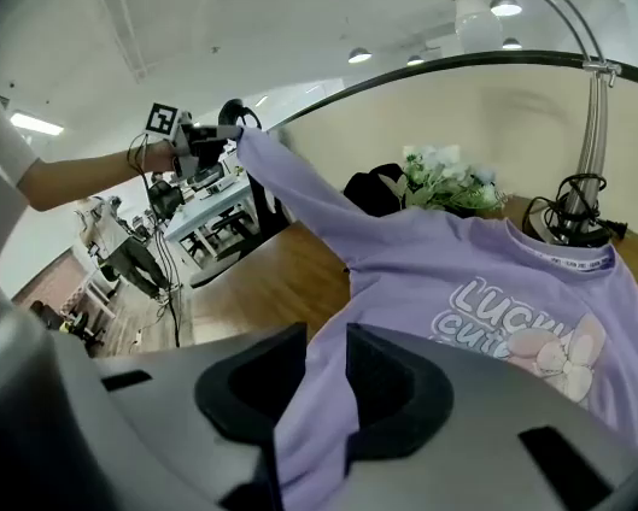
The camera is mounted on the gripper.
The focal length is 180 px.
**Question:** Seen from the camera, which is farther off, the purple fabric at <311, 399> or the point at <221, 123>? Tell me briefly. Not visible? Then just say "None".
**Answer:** The more distant is the point at <221, 123>.

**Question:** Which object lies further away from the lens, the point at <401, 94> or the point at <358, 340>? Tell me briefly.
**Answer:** It's the point at <401, 94>.

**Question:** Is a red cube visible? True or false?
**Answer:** False

